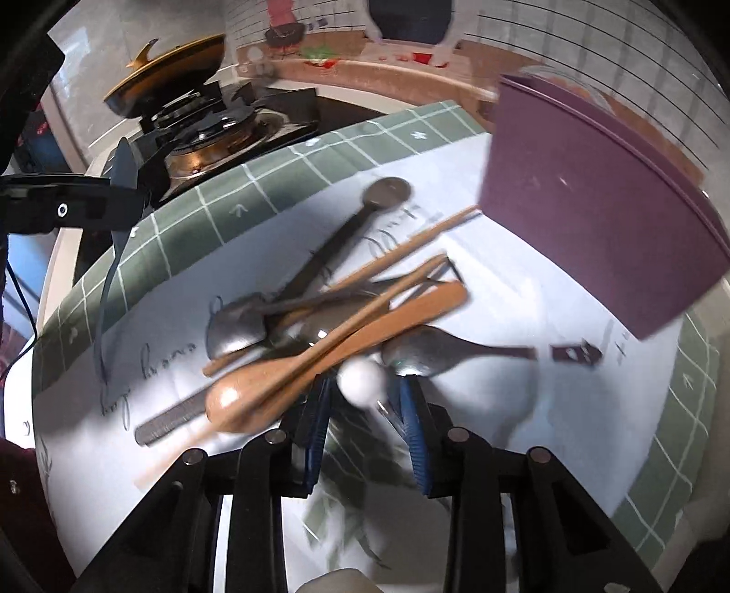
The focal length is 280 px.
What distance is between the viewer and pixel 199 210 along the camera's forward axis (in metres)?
0.193

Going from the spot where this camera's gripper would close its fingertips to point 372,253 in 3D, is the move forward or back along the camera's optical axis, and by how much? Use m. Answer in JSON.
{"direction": "forward", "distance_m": 0.043}

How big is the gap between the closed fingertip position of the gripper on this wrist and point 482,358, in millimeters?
61

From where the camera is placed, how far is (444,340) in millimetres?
140

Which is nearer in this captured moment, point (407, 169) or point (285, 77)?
point (407, 169)

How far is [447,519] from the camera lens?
95 mm

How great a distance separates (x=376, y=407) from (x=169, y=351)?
128 mm

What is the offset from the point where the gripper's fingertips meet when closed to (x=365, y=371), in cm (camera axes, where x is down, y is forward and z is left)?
(-1.0, -0.9, 0.1)

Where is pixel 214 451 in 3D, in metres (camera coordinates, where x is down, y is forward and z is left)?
(0.071, 0.113, 0.075)

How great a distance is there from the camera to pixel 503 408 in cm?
12.0

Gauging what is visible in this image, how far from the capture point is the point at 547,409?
0.117 meters

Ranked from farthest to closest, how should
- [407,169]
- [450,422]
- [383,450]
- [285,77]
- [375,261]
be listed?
[285,77]
[407,169]
[375,261]
[383,450]
[450,422]

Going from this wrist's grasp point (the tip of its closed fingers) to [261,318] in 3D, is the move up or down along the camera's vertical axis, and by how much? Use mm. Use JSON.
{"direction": "up", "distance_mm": 32}

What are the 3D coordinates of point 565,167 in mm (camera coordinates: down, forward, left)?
(-81, 114, -114)

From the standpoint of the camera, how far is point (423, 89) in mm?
290

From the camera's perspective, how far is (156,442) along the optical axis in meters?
0.113

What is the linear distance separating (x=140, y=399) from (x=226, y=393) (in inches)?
3.02

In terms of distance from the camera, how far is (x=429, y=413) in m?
0.091

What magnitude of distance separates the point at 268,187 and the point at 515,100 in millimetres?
192

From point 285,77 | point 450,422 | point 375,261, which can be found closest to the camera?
point 450,422

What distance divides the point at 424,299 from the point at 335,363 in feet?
0.185

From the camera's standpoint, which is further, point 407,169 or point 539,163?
point 407,169

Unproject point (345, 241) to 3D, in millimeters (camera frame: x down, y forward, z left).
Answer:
(-44, 178, 12)

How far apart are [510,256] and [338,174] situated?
0.149 metres

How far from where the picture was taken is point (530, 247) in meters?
0.173

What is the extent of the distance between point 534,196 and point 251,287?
0.621 feet

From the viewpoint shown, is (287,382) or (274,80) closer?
(287,382)
